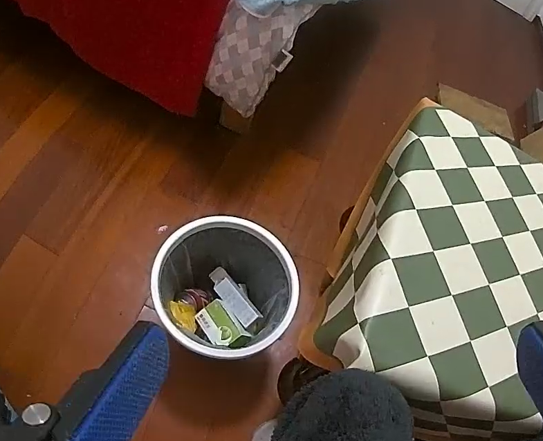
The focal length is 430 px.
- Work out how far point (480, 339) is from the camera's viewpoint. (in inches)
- 20.8 in
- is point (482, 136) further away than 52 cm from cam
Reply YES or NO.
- YES
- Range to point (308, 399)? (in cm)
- 44.2 cm
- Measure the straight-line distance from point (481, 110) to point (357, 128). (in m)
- 0.397 m
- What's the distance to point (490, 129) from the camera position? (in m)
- 1.132 m
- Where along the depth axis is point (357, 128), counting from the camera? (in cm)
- 128.4 cm
